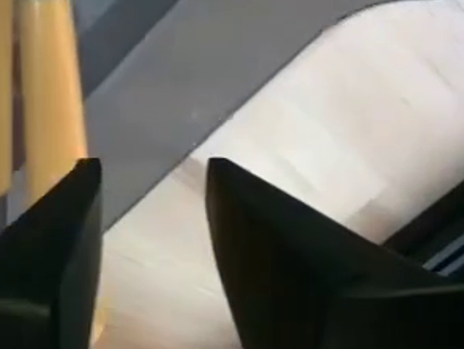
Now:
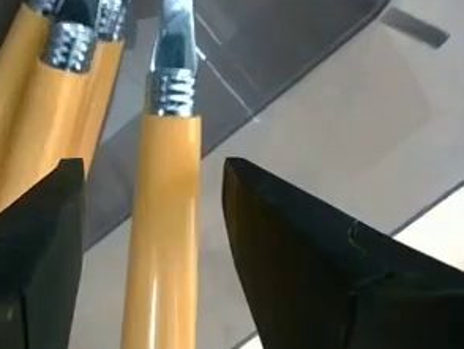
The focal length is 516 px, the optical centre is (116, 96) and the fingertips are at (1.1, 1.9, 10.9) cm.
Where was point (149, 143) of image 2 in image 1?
[25, 21]
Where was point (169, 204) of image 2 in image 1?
[49, 73]
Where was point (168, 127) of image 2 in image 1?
[41, 6]
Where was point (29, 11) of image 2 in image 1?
out of view
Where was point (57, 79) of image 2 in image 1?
out of view
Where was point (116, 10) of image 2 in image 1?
out of view
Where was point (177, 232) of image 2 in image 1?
[59, 95]
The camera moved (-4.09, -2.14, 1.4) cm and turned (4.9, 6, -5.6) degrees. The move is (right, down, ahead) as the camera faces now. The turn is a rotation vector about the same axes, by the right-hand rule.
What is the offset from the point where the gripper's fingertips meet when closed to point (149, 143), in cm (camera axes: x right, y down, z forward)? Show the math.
In image 1: (25, 21)
Lens distortion: small
With the camera's turn undone = (25, 21) rotated by (-4.9, -6, 5.6) degrees = (-25, 53)
Shift in x = -25 − 149 = -174 px
Pixels from centre = -25 − 116 = -141 px
Depth = (focal length × move right − pixels from centre × move ahead) / shift = (516 × (-4.09) − (-141) × 1.4) / (-174) = (-2110.44 − (-197.4)) / (-174) = -1913.04 / (-174) = 11.0 cm
Right of the camera = (x − centre x) × depth / focal length = (149 − 116) × 11.0 / 516 = 0.7 cm
Down from the camera = (y − centre y) × depth / focal length = (143 − 96) × 11.0 / 516 = 1.0 cm
From the fingertips = (right, down, depth) − fingertips = (0.7, 1.0, 11.0) − (1.1, 1.9, 10.9) = (-0.4, -0.9, 0.1) cm
Is that point where the fingertips would close? yes
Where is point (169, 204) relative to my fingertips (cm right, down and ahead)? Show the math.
In image 1: (49, 73)
Lens distortion: small
With the camera's turn undone = (49, 73) rotated by (-4.9, -6, 5.6) degrees = (-6, 108)
Shift in x = -6 − 169 = -175 px
Pixels from centre = -6 − 116 = -122 px
Depth = (focal length × move right − pixels from centre × move ahead) / shift = (516 × (-4.09) − (-122) × 1.4) / (-175) = (-2110.44 − (-170.8)) / (-175) = -1939.64 / (-175) = 11.1 cm
Right of the camera = (x − centre x) × depth / focal length = (169 − 116) × 11.1 / 516 = 1.1 cm
Down from the camera = (y − centre y) × depth / focal length = (204 − 96) × 11.1 / 516 = 2.3 cm
From the fingertips = (right, down, depth) − fingertips = (1.1, 2.3, 11.1) − (1.1, 1.9, 10.9) = (0.0, 0.4, 0.2) cm
Is that point where the fingertips would close? yes
